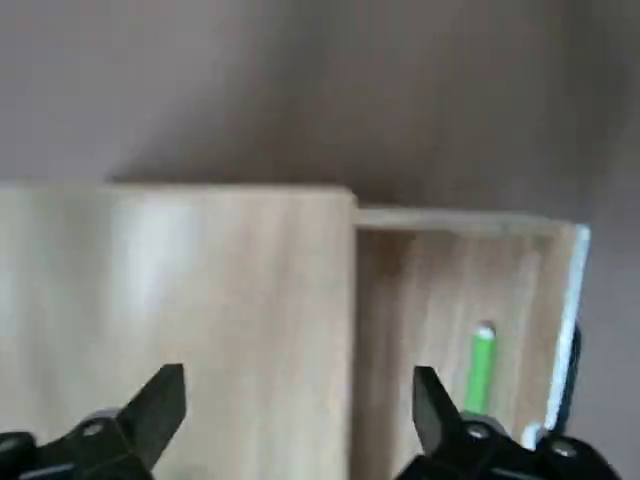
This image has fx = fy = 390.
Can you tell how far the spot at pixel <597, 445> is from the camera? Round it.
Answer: 47 centimeters.
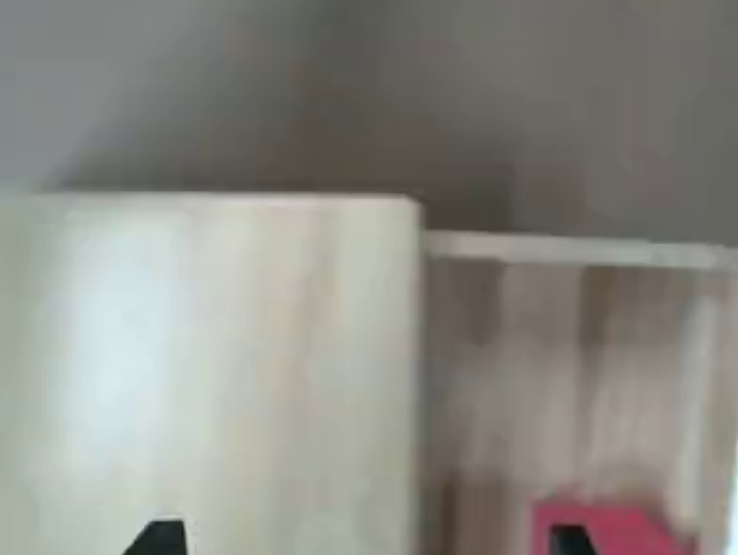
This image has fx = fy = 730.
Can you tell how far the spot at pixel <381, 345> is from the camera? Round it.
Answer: 28 centimeters.
